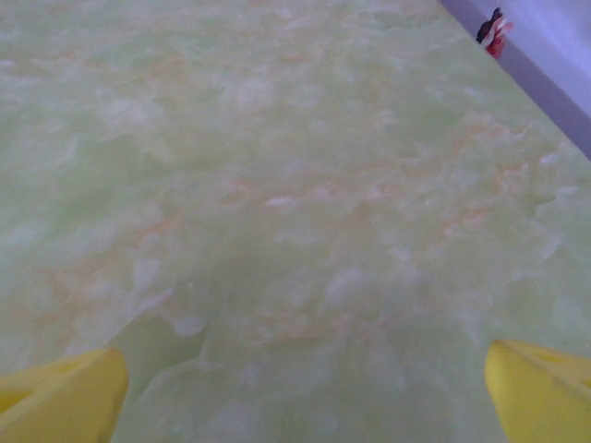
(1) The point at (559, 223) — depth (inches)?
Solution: around 8.1in
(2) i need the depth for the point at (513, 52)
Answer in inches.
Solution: around 12.3in
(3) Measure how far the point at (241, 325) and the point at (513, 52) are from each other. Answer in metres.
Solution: around 0.328m
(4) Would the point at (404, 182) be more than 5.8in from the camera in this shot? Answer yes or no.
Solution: yes
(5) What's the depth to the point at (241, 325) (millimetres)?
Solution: around 156mm
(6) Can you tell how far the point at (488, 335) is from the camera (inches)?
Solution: around 6.5in
